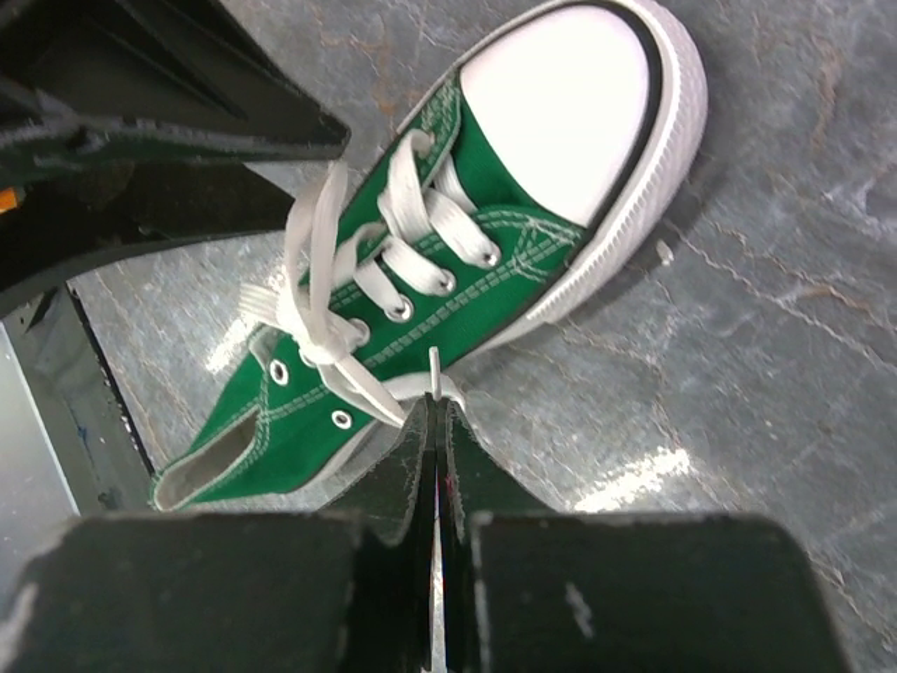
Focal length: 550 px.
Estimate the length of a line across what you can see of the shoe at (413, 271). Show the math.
True size: about 25.5 cm
Edges: (152, 493), (688, 38)
Apparent size = sqrt((688 - 152)^2 + (493 - 38)^2) = 703 px
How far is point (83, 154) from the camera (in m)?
0.132
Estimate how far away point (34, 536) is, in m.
0.504
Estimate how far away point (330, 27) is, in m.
0.252
